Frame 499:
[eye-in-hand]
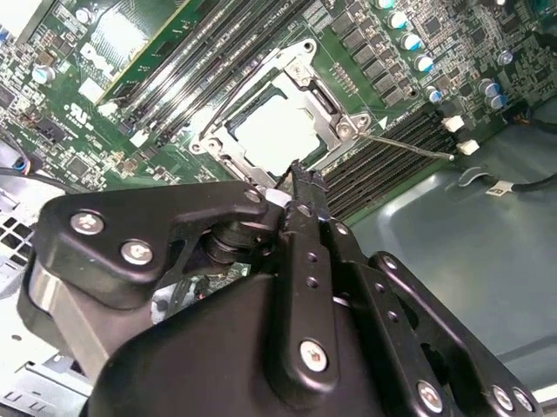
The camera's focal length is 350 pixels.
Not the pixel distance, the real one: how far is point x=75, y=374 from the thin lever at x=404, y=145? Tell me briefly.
That's roughly 27.6 cm.
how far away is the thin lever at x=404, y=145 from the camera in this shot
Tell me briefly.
Estimated at 21.8 cm.
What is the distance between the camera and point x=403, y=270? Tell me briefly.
Around 11.5 cm.
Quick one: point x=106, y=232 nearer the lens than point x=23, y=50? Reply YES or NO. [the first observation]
YES
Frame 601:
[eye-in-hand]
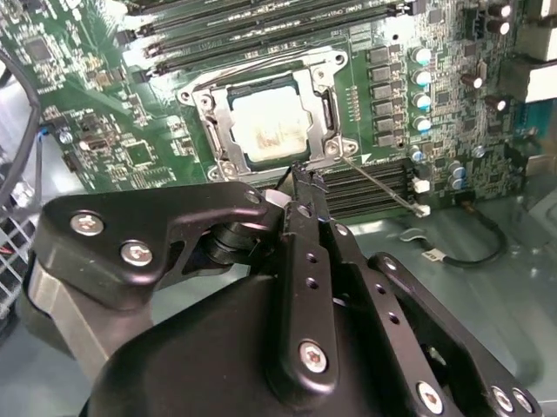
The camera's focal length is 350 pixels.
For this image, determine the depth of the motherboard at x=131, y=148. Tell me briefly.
Its depth is about 23.0 cm.
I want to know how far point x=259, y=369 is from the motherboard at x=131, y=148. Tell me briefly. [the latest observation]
About 20.3 cm apart.
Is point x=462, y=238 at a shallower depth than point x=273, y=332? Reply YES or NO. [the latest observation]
NO
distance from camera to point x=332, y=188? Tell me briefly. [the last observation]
24.1 cm from the camera.
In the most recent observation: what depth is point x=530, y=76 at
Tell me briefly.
It's about 17.3 cm away.
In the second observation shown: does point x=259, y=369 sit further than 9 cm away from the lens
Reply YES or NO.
NO
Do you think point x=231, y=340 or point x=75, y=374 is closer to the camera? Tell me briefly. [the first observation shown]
point x=231, y=340
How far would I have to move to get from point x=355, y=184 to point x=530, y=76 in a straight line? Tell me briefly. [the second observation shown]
approx 11.2 cm
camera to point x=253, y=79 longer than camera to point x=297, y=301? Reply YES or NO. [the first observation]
YES
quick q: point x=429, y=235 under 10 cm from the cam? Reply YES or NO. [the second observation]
NO
